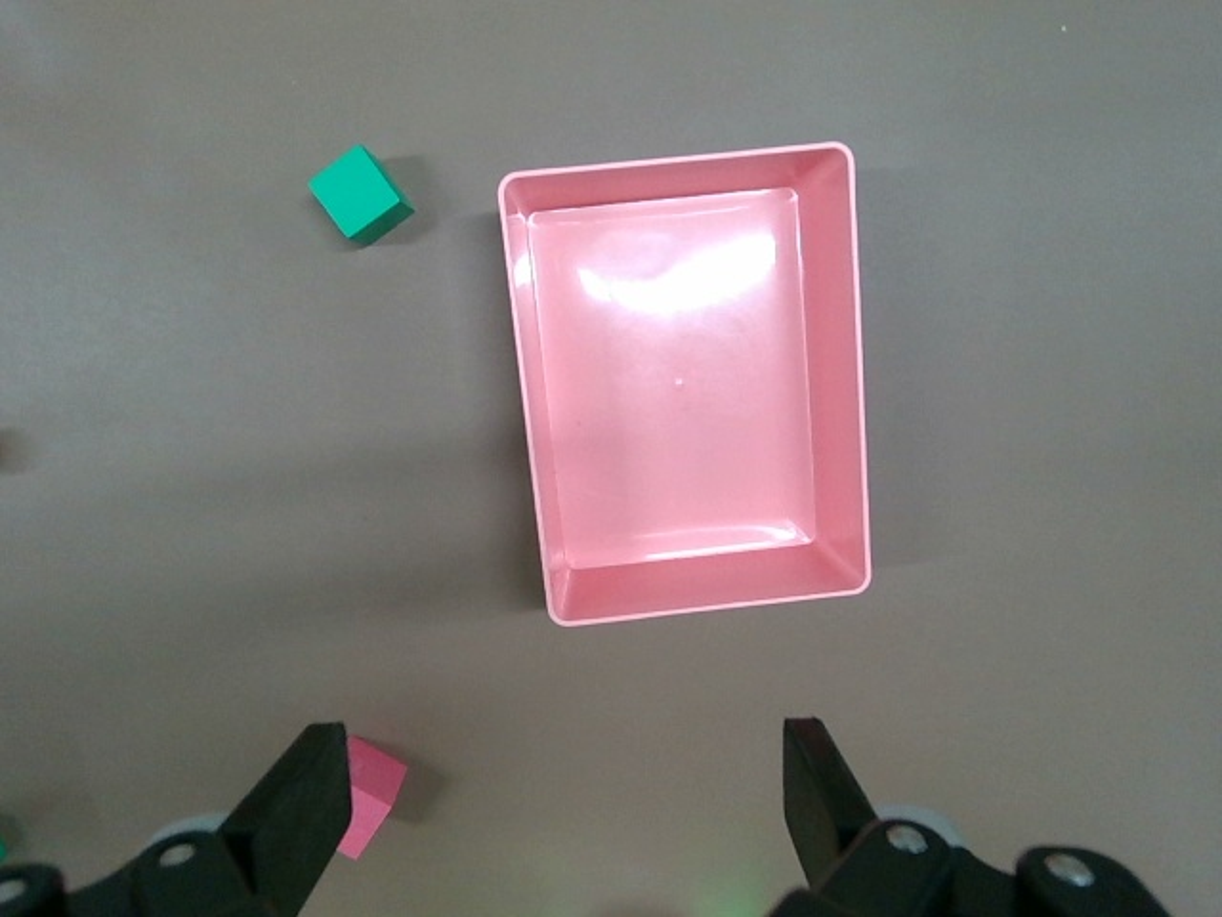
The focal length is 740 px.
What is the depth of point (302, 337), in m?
0.60
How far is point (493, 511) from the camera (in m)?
0.63
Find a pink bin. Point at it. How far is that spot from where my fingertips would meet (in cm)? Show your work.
Where the fingertips would meet: pixel (566, 730), depth ≈ 16.4 cm
Pink bin: pixel (835, 365), depth ≈ 56.0 cm
Ahead = object depth − fingertip depth = 56.0 − 16.4 = 39.6 cm
Right of the fingertips ≈ 17.8 cm
Down from the fingertips ≈ -13.2 cm
Distance = √(ahead² + right² + down²) = √(39.6² + 17.8² + (-13.2)²) = 45.4 cm
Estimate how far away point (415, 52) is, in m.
0.56
